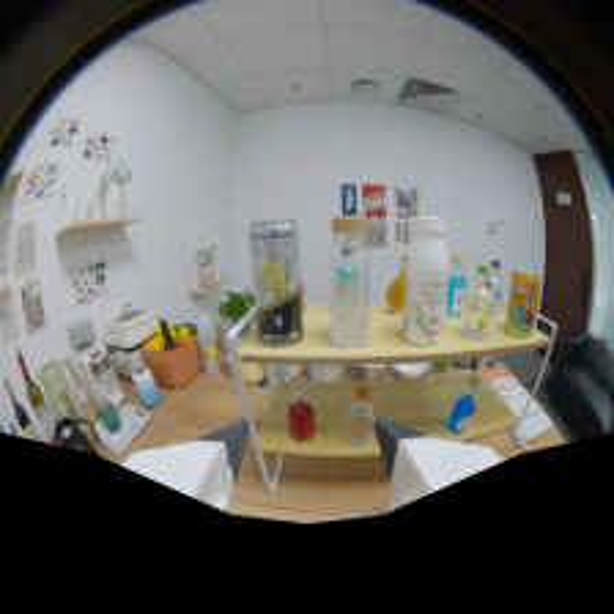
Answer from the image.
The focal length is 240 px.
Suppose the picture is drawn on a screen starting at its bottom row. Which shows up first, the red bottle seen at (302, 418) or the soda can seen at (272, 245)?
the red bottle
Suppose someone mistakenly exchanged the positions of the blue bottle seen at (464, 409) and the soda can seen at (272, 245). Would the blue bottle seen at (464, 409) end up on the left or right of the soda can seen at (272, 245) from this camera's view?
left
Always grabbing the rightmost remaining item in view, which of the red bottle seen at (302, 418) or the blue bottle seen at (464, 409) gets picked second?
the red bottle
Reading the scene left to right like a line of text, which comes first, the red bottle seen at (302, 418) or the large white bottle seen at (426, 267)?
the red bottle
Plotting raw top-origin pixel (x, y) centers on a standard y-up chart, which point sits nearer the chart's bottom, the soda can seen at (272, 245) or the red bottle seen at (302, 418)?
the soda can
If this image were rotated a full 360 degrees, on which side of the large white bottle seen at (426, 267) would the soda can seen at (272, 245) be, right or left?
left
